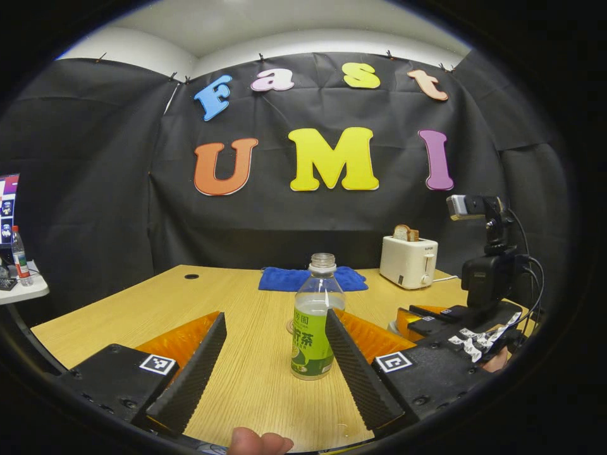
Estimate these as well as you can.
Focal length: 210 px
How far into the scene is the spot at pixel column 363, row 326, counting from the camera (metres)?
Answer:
0.116 metres from the camera.
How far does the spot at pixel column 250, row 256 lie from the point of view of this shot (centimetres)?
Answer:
It's about 76.0 centimetres away.
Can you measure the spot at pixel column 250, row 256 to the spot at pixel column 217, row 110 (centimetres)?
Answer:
Roughly 84.1 centimetres in a straight line.
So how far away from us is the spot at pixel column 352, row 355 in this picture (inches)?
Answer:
It's about 3.3 inches away.
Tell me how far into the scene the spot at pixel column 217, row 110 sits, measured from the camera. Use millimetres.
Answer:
The camera is 801 millimetres from the spot at pixel column 217, row 110.
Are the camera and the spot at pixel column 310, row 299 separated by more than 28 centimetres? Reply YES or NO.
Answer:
NO.
